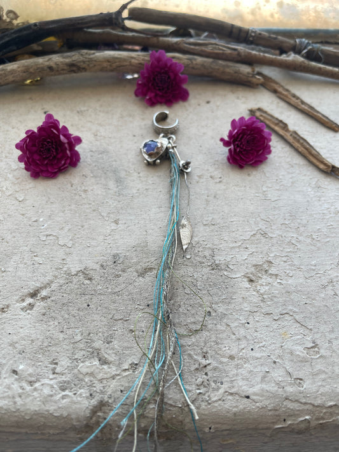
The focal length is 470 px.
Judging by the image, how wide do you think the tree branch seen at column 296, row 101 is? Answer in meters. About 0.006 m
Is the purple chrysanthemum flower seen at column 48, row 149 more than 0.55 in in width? Yes
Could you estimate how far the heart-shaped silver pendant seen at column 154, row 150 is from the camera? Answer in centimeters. About 23.3 cm
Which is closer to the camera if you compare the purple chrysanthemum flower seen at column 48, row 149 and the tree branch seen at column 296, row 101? The purple chrysanthemum flower
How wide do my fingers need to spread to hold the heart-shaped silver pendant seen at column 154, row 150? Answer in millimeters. About 12 mm
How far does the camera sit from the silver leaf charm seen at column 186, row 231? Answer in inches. About 8.2 in
